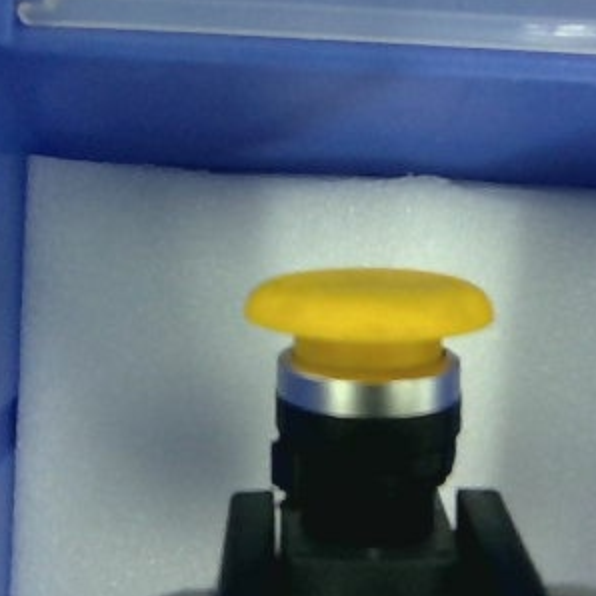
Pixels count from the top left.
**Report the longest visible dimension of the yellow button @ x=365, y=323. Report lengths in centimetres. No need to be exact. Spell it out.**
Four centimetres.

